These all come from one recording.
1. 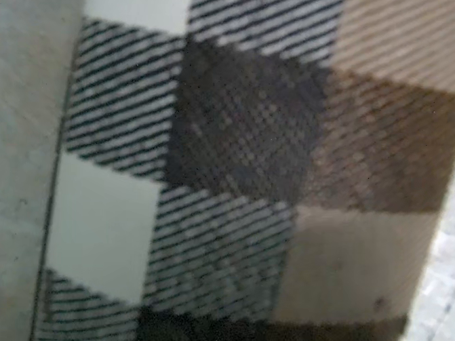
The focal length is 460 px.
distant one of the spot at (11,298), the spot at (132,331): the spot at (11,298)
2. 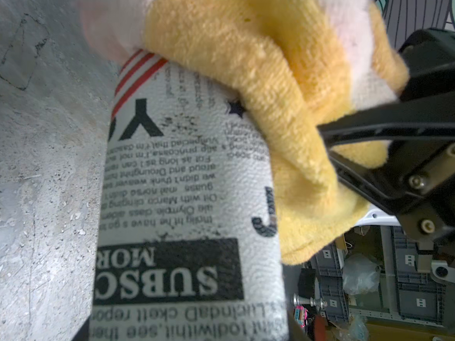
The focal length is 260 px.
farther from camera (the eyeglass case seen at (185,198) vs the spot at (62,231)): the spot at (62,231)
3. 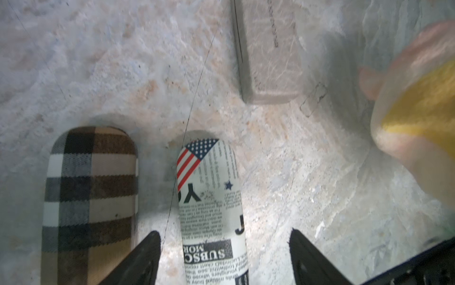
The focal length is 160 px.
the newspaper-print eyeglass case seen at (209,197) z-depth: 0.15 meters
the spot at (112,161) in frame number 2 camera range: 0.08 meters
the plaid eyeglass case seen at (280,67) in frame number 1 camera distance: 0.06 meters
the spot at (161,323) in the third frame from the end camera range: 0.06 meters
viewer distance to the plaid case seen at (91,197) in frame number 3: 0.12 meters
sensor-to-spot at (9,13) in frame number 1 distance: 0.08 meters
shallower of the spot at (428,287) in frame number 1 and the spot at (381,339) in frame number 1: the spot at (381,339) in frame number 1
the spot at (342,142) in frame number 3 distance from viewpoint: 0.22 meters
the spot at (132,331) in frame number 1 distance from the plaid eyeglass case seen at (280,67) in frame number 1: 0.04 meters
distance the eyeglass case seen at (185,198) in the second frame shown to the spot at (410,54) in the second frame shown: 0.13 meters
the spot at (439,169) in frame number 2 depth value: 0.13 meters
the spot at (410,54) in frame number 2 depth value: 0.14 meters
